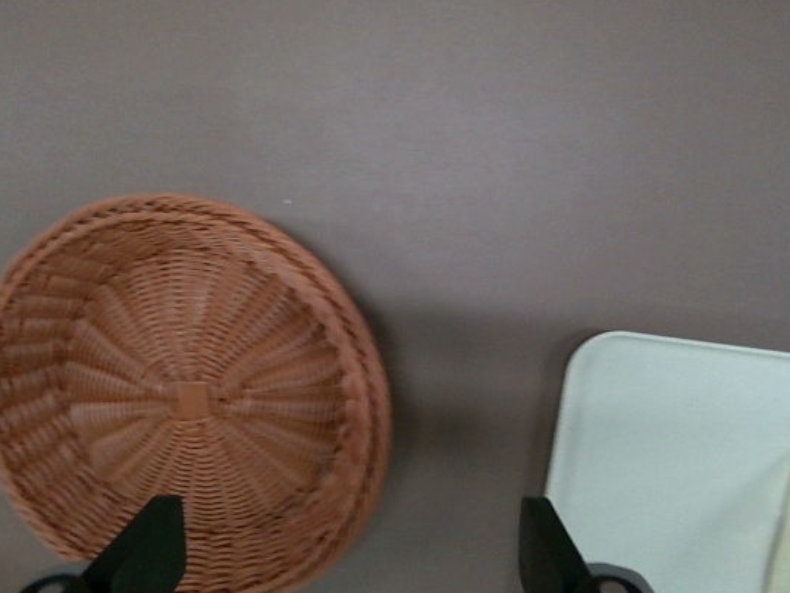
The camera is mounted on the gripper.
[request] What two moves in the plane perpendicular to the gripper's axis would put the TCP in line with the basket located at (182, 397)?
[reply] 0.147 m to the left, then 0.046 m down.
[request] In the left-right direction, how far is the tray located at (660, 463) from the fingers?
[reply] 0.201 m to the right.
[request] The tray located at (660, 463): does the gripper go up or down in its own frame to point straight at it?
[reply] Down.
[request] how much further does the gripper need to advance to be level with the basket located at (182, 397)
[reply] 0.256 m.
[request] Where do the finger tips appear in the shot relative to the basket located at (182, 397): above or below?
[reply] Below.
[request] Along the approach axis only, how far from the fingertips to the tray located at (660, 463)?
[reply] 0.231 m.
